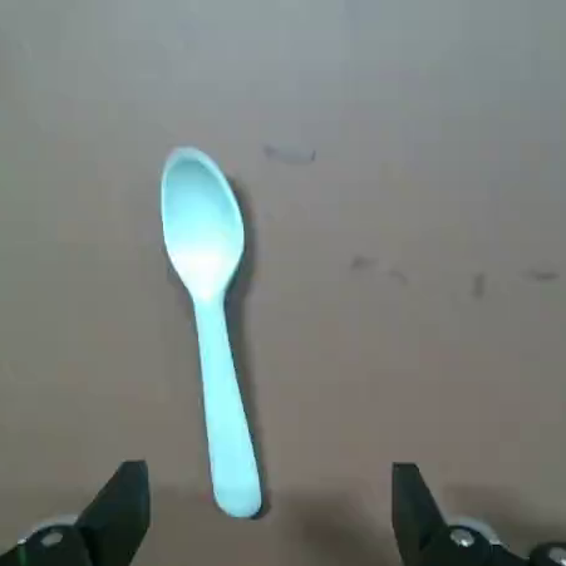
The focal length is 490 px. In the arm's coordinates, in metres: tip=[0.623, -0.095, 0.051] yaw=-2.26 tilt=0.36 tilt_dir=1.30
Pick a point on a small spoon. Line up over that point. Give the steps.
Small spoon: at (212, 326)
Going straight down, the gripper lands at: (314, 412)
Offset right in the image ≈ -0.040 m
Offset up in the image ≈ 0.034 m
Image right, in the arm's axes = (cos(yaw), sin(yaw)) = (cos(-2.26), sin(-2.26)) = (-0.636, -0.772)
Image up, in the arm's axes = (-sin(yaw), cos(yaw)) = (0.772, -0.636)
Move = offset right × image right + offset up × image up = -0.040 × (-0.636, -0.772) + 0.034 × (0.772, -0.636) = (0.052, 0.009) m
Target = tip + move = (0.623, -0.095) + (0.052, 0.009) = (0.675, -0.086) m
Distance to move = √(0.052² + 0.009²) = 0.053 m
Lined up to begin with (within 0.02 m)? 0.053 ≥ 0.02, so no
